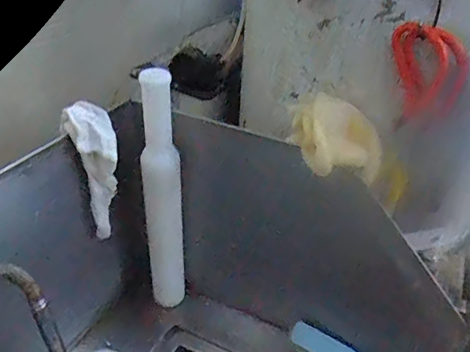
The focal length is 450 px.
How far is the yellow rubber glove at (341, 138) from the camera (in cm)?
52.2
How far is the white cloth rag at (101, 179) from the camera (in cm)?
58.1
